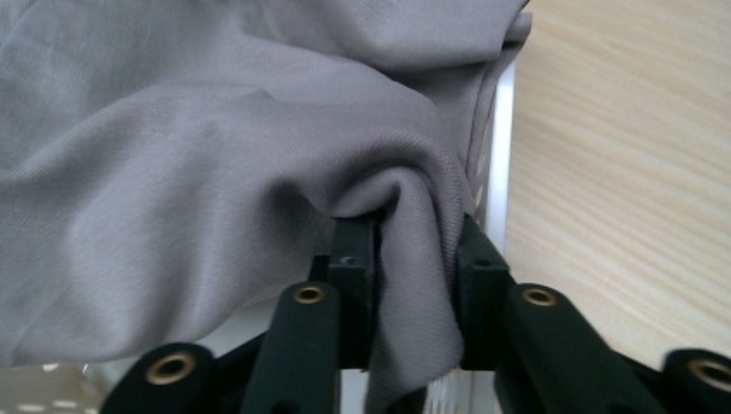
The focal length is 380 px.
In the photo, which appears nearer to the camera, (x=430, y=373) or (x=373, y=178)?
(x=430, y=373)

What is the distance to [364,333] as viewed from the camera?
0.242 ft

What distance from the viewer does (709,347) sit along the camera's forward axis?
6.48 inches

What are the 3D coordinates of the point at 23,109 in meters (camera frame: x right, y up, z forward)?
(-0.119, 0.034, 0.129)

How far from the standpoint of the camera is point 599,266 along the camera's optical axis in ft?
0.597

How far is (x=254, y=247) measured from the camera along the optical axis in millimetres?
97

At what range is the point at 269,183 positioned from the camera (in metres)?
0.092

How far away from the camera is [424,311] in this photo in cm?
7.5

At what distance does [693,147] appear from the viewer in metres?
0.210

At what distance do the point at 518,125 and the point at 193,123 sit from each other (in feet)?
0.591

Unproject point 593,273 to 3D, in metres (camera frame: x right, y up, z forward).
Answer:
(0.111, -0.032, 0.180)

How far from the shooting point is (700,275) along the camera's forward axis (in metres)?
0.178

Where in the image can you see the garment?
(216, 173)

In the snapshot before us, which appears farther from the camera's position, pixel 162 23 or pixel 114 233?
pixel 162 23

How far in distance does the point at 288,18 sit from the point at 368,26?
4.2 centimetres

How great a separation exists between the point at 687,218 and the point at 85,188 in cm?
26.7

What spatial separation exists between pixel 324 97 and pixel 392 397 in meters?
0.102

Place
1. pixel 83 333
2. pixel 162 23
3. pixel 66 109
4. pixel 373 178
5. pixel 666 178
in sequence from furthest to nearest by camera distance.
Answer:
pixel 666 178 > pixel 162 23 > pixel 66 109 > pixel 83 333 > pixel 373 178
